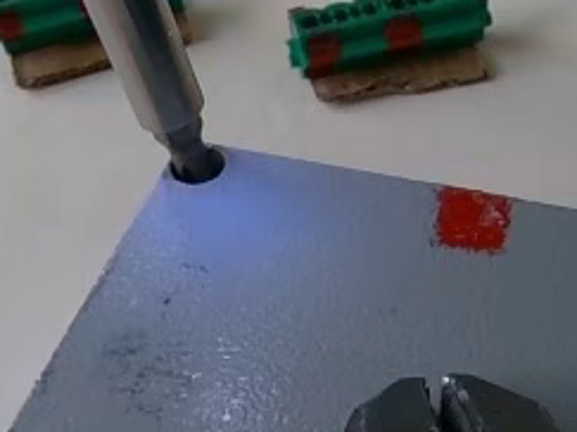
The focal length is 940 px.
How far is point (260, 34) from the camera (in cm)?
22.5
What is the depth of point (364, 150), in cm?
20.2
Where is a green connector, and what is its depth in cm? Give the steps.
Location: (347, 34)
Edges: (287, 49), (488, 1)
Size in pixels = sqrt((488 - 287)**2 + (49 - 1)**2) = 207 px
True size ~ 4.7 cm
Depth = focal length * true size / size in pixels = 940 * 4.7 / 207 = 21.3 cm
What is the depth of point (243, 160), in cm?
12.9
